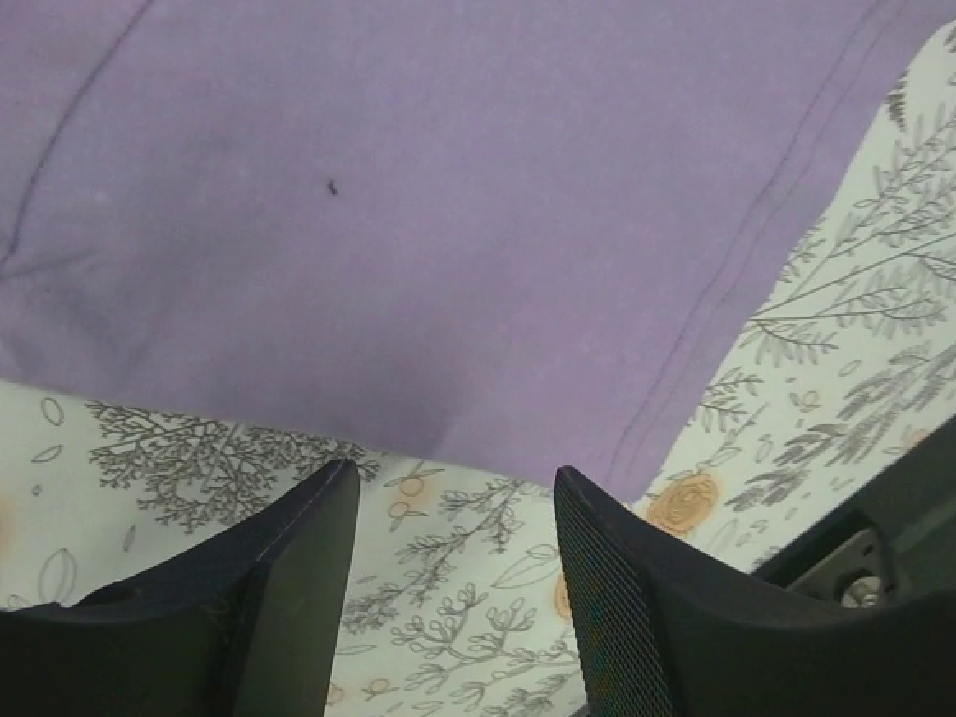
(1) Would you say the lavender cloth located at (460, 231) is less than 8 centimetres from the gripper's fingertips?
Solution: yes
